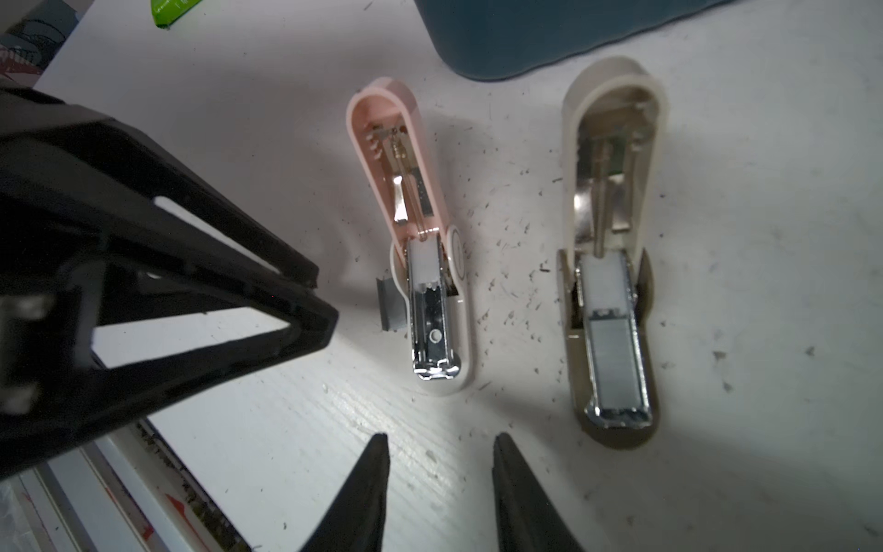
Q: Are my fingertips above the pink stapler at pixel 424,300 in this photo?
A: No.
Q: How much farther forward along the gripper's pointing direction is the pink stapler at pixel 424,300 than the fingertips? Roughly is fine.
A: Around 5cm.
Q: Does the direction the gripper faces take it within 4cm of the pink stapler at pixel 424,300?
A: Yes.
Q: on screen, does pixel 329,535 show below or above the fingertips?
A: Below.
